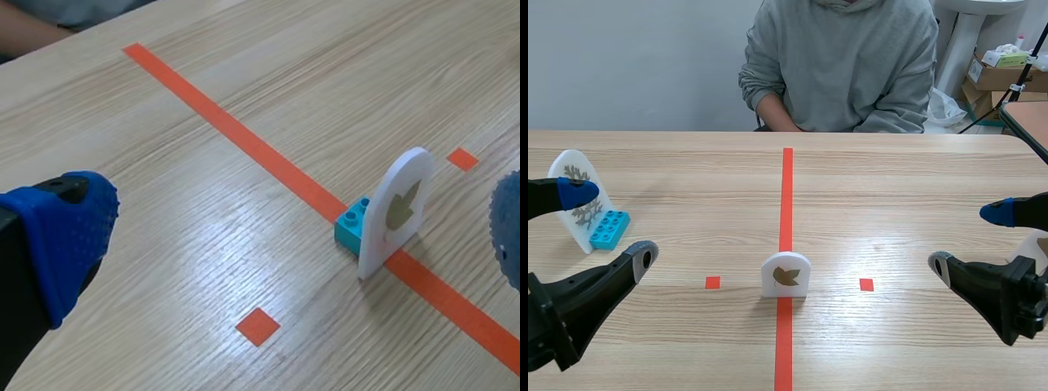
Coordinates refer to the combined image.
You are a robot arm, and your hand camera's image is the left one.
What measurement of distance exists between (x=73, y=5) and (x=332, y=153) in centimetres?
51.1

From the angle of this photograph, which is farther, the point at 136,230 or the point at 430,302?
the point at 136,230

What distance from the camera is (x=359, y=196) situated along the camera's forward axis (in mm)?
379

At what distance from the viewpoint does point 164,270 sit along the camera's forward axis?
1.123 ft

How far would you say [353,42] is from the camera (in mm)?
513

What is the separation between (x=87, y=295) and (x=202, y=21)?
1.111ft

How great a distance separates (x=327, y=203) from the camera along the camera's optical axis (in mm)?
375

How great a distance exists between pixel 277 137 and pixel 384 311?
175 mm

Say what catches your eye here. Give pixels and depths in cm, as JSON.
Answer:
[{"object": "brick", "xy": [350, 227], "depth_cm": 33.5}]

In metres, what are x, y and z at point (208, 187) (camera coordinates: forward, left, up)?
(0.389, 0.040, 0.006)

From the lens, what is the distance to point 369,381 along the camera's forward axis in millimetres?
290

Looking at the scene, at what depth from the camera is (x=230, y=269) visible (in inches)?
13.43

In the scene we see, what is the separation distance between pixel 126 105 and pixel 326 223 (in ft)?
0.719

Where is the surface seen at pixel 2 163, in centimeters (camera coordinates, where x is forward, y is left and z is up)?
(41.3, 21.3, 2.6)

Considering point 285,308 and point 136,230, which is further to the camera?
point 136,230

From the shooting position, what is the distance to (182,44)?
0.519 m

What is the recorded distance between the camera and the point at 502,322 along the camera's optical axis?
0.309 meters
